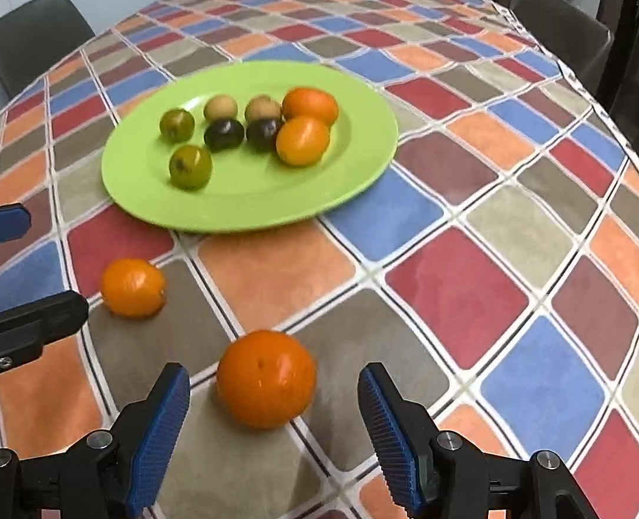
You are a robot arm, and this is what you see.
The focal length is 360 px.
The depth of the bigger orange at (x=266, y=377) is 5.0 inches.
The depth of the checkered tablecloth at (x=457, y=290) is 7.4 inches.
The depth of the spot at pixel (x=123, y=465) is 2.6 inches.
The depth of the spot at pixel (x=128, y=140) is 9.6 inches.
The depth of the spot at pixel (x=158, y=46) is 16.7 inches.
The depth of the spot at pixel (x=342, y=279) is 7.5 inches.
